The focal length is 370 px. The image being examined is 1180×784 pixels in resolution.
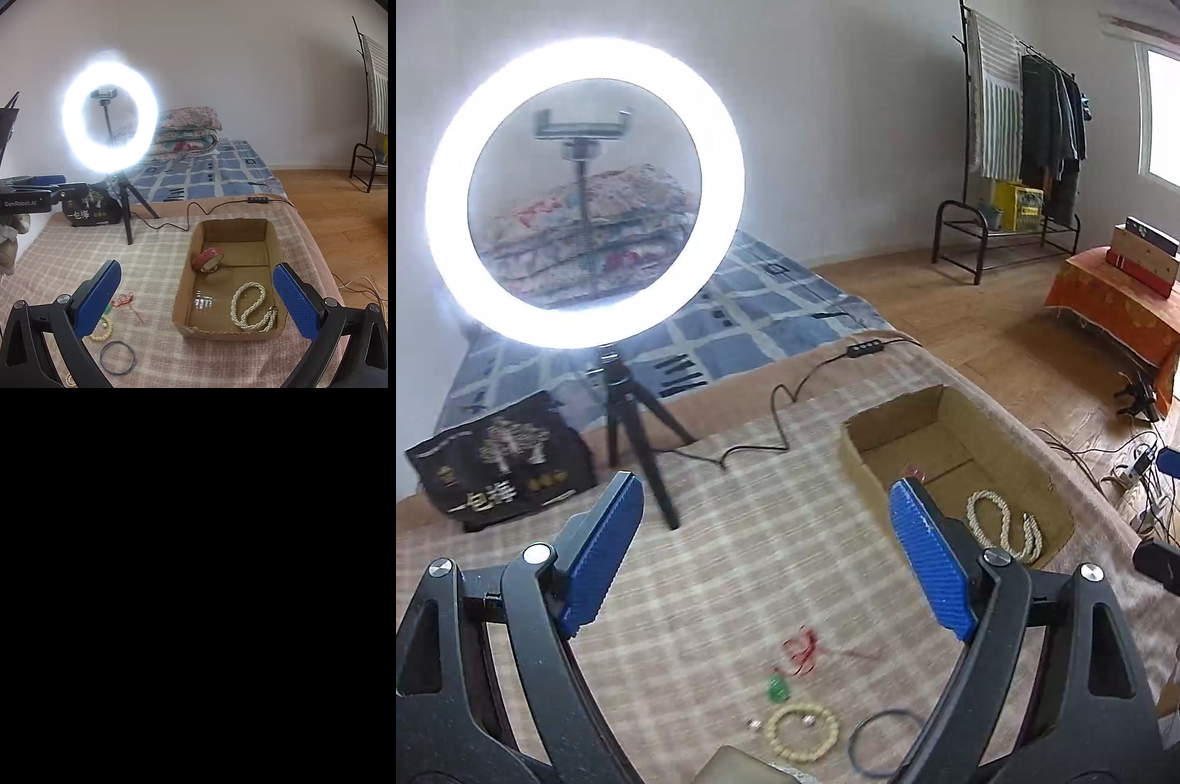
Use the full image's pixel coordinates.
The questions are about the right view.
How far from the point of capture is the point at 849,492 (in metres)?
0.42

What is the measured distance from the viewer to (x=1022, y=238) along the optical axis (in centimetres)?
225.2

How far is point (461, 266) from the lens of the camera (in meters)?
0.19

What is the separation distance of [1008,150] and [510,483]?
7.767ft

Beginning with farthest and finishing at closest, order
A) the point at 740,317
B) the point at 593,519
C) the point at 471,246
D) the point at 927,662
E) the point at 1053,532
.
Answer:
1. the point at 740,317
2. the point at 1053,532
3. the point at 927,662
4. the point at 471,246
5. the point at 593,519

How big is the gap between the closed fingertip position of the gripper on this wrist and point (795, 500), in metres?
0.30

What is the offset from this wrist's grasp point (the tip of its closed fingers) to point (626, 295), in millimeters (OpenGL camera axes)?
(-125, 111, -153)

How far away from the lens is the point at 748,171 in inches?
54.84

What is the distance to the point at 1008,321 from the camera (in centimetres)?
138.1

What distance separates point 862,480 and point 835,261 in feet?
5.55

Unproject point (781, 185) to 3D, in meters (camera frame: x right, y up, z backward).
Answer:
(-0.019, 0.931, -1.504)

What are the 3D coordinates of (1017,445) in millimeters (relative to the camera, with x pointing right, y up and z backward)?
(269, -64, -374)

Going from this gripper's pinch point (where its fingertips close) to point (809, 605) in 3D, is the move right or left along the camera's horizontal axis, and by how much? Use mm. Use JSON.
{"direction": "right", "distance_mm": 33}

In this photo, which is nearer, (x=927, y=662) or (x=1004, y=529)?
(x=927, y=662)

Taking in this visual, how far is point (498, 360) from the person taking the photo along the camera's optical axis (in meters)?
0.71

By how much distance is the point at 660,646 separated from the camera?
0.908 feet

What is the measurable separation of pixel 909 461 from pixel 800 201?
151.6 centimetres

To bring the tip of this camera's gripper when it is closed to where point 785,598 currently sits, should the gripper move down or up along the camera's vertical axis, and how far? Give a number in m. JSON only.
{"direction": "down", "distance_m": 0.170}

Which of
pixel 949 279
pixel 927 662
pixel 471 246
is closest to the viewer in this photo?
pixel 471 246

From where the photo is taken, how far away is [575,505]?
400mm

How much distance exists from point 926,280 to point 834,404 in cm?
143.5

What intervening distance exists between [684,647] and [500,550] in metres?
0.27

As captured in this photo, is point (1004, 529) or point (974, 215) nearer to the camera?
point (1004, 529)

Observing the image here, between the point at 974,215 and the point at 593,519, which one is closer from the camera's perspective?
the point at 593,519

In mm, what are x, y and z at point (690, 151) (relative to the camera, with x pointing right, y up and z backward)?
(-70, 178, -227)

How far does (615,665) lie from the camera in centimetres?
25.4

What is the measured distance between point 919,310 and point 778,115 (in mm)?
1043
